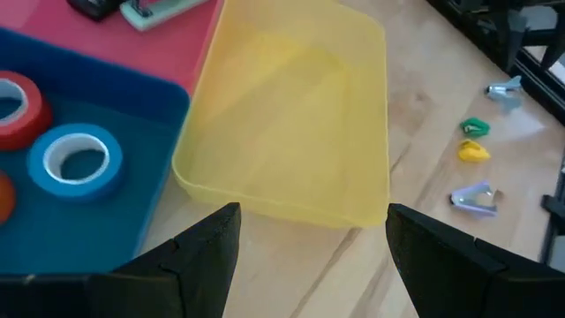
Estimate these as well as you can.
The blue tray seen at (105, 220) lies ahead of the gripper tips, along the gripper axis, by 11 centimeters.
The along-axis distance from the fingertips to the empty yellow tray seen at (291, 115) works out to 24 centimeters.
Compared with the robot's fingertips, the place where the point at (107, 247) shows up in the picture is lower.
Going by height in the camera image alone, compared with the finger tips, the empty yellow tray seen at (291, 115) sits higher.
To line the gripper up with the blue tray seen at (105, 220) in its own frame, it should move 16 centimeters left and 7 centimeters down.
